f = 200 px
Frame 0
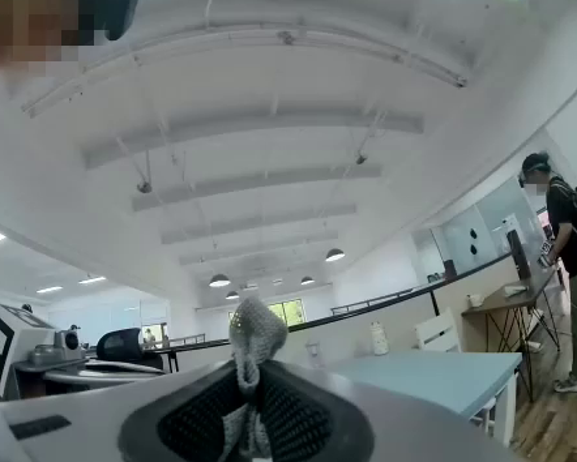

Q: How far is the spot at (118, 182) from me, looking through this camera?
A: 2.49 m
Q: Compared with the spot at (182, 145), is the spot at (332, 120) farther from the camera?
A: Yep
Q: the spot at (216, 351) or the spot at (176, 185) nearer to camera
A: The spot at (216, 351)
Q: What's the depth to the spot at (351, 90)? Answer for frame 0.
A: 2.57 m
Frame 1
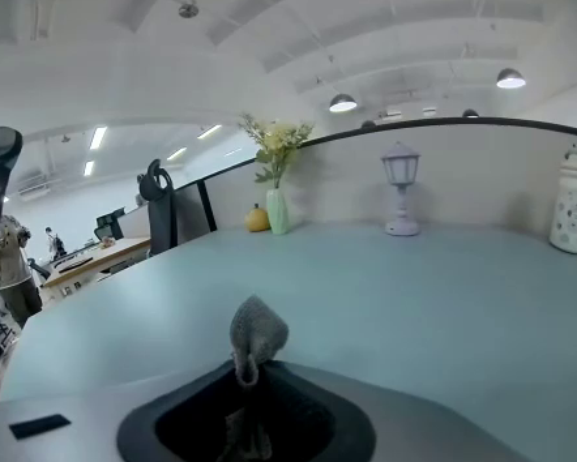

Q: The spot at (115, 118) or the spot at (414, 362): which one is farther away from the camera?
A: The spot at (115, 118)
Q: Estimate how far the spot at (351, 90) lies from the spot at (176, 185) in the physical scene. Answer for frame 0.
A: 3.19 m
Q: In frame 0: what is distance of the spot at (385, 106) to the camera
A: 2.81 m
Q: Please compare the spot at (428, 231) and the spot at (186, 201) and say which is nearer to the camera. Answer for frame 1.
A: The spot at (428, 231)
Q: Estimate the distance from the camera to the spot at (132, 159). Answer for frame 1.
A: 4.32 m
